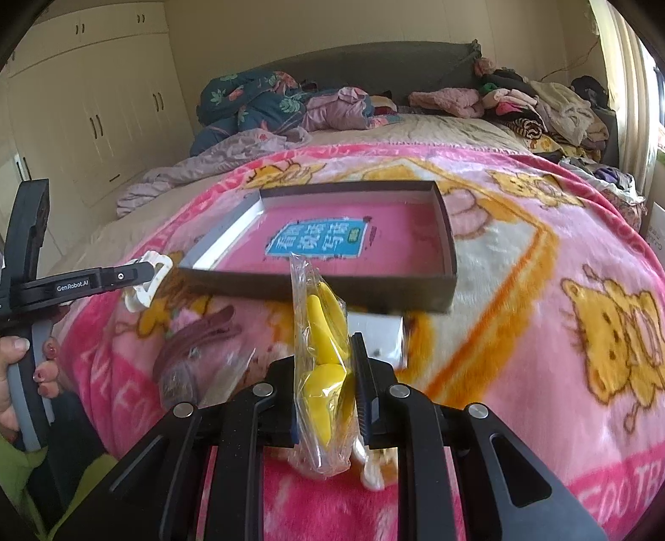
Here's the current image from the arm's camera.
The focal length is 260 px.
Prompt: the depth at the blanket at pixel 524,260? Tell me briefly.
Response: The blanket at pixel 524,260 has a depth from the camera of 24.0 cm.

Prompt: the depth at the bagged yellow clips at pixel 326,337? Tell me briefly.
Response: The bagged yellow clips at pixel 326,337 has a depth from the camera of 10.5 cm.

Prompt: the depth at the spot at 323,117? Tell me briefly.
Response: The spot at 323,117 has a depth from the camera of 120.4 cm.

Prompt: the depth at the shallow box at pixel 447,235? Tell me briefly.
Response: The shallow box at pixel 447,235 has a depth from the camera of 25.4 cm.

